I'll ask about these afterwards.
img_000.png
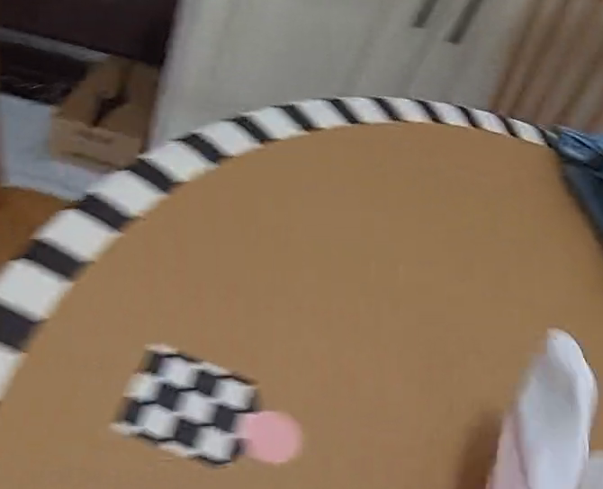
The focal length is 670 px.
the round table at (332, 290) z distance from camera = 36 centimetres
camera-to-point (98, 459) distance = 25 centimetres
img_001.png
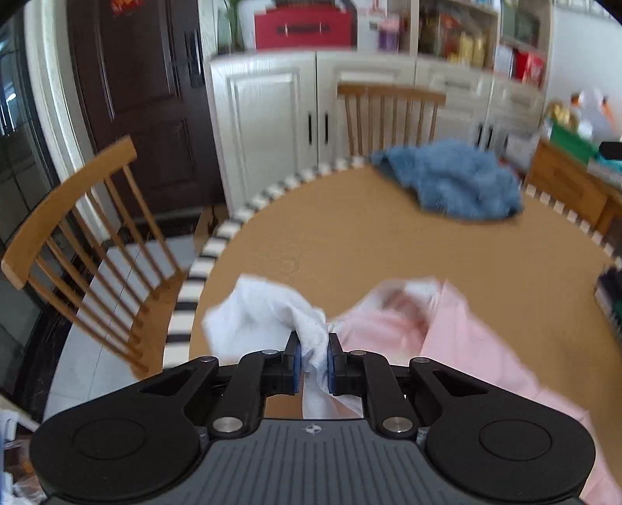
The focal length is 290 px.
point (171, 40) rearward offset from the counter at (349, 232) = 63 centimetres
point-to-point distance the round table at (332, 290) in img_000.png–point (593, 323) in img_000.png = 20 centimetres
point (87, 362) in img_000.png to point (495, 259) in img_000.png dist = 28 centimetres
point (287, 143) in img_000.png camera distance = 45 centimetres
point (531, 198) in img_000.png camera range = 52 centimetres
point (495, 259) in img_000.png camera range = 44 centimetres
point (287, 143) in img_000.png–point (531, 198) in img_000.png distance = 20 centimetres
